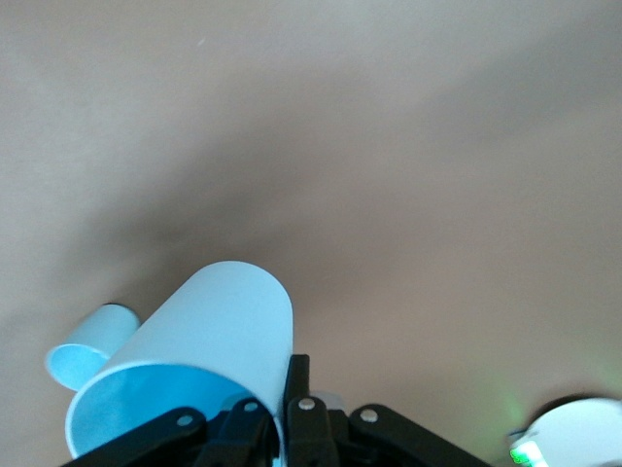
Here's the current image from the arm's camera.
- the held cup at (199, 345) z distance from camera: 11.6 centimeters
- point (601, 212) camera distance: 40.2 centimeters
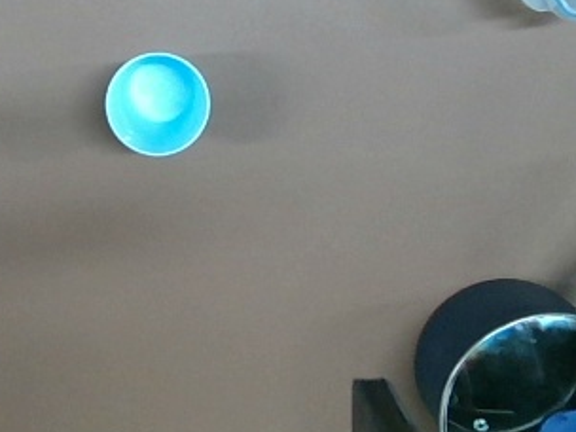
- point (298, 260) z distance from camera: 67.0 centimeters
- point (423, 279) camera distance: 69.2 centimeters
